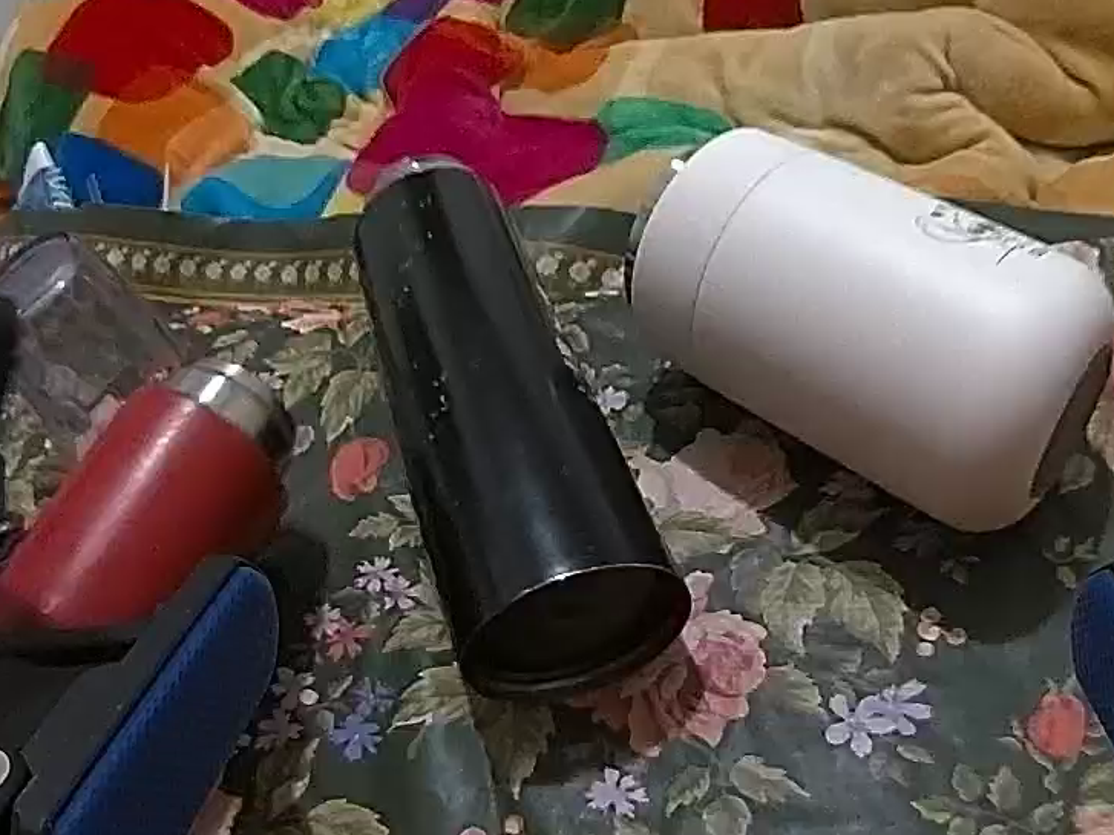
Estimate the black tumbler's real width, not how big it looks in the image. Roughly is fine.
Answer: approximately 0.06 m
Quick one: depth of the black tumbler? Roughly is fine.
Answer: approximately 0.21 m
